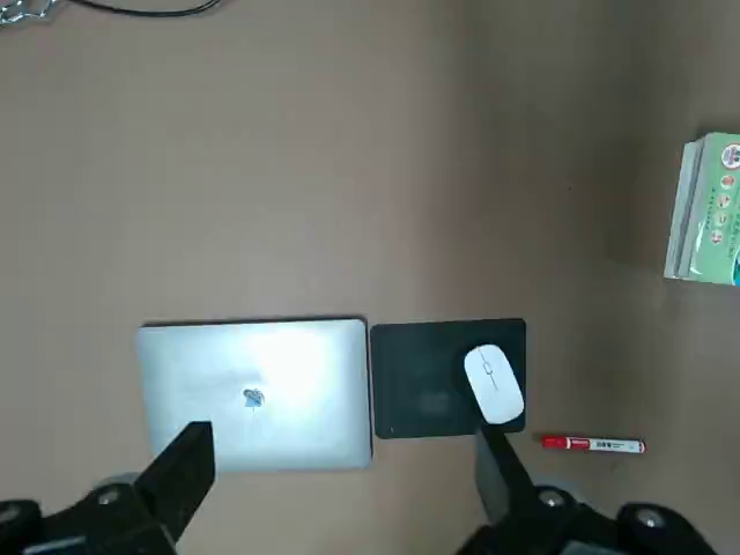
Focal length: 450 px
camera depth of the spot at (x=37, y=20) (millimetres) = 539
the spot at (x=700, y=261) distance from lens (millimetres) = 541
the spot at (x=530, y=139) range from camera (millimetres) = 561
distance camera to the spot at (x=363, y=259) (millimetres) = 585
